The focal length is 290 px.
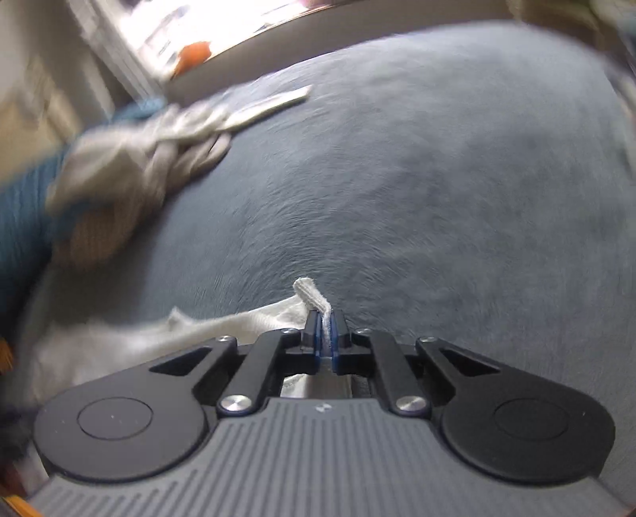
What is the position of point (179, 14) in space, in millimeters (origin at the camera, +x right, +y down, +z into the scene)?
(-1179, -1950, 1665)

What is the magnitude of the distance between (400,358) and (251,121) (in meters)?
0.560

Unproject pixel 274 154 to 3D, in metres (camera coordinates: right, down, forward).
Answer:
(-0.067, -0.133, 0.394)

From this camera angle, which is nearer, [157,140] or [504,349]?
[504,349]

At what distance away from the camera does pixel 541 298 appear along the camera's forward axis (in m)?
0.147

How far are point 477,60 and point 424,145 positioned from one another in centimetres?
31.7

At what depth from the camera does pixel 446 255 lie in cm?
19.6

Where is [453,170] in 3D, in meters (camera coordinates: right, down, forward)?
(0.119, -0.073, 0.246)

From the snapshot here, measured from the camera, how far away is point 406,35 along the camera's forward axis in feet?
2.137

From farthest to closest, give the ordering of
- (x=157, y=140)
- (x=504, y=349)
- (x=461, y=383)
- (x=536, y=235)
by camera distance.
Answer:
(x=157, y=140)
(x=536, y=235)
(x=504, y=349)
(x=461, y=383)

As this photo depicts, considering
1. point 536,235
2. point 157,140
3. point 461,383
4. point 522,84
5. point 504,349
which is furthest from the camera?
point 157,140

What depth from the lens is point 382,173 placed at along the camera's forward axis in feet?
0.912

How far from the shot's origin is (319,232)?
257 mm

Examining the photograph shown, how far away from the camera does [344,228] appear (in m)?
0.249

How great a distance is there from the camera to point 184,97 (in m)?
1.678

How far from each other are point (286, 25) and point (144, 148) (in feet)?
4.671

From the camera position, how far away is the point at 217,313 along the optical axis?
0.240m

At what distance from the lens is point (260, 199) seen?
1.079 ft

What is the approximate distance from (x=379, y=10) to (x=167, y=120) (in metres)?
1.333

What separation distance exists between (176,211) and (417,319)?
37.1cm

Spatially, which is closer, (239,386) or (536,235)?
(239,386)

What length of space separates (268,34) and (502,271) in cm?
178.3

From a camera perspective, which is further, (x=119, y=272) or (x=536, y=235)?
(x=119, y=272)
